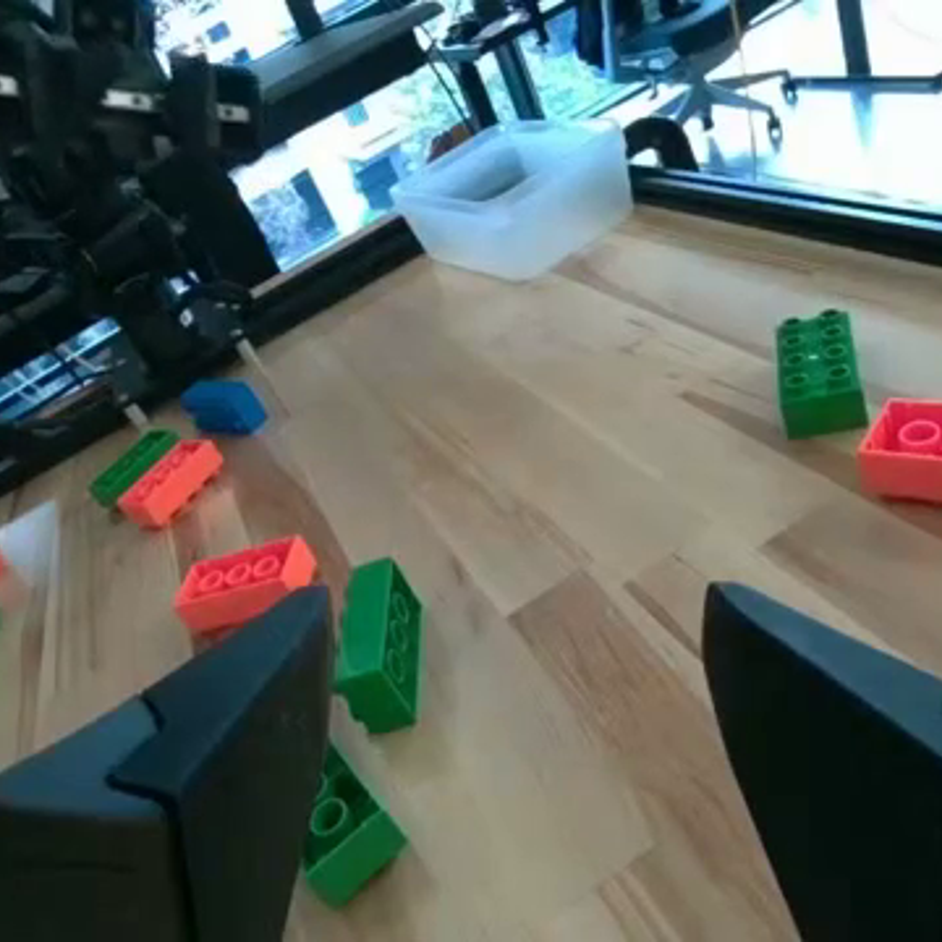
If the red block seen at (x=236, y=584) were pushed sideways toward the image's middle, would it go right or left? right
Viewing the camera frame through a mirror by mistake, on which side of the gripper would the red block seen at (x=236, y=584) seem to be, left or right? right
Suppose a sheet of paper hides the photo's left half. Would most of the green block seen at (x=825, y=406) be hidden? no
When handing tools across in bottom-to-top image order, which of the green block seen at (x=825, y=406) or the red block seen at (x=236, y=584) passes over last? the green block
